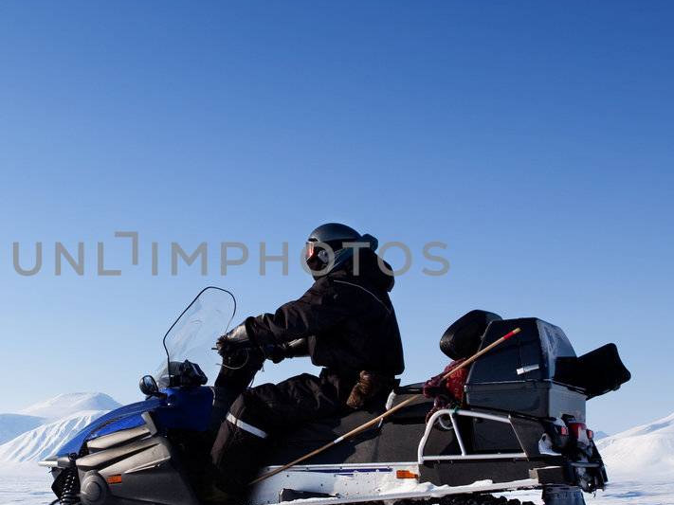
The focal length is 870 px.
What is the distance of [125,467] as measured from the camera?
549 centimetres

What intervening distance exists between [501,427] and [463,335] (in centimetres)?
58

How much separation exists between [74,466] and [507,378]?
2.90 metres

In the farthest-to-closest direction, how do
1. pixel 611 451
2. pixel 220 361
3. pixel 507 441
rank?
pixel 611 451 → pixel 220 361 → pixel 507 441

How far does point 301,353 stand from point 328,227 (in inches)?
32.2

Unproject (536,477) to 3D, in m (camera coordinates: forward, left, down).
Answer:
(4.71, -1.02, 1.19)

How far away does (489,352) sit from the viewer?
198 inches

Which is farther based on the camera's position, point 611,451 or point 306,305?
point 611,451

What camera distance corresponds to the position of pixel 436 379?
516 cm

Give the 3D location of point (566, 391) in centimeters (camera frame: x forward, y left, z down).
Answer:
(518, -129, 80)

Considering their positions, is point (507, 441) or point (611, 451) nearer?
point (507, 441)

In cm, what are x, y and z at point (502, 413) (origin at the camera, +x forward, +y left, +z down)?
(492, -89, 89)

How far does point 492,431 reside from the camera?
4.91 metres

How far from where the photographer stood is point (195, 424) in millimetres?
5654

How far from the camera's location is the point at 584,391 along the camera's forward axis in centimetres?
542

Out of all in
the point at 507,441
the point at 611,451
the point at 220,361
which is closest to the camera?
the point at 507,441

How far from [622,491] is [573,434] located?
51.3ft

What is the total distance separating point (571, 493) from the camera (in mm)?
5267

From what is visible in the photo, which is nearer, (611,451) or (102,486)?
(102,486)

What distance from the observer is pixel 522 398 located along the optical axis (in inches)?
194

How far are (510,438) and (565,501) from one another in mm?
606

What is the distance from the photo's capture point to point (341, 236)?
5.49m

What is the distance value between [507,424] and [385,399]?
2.46 ft
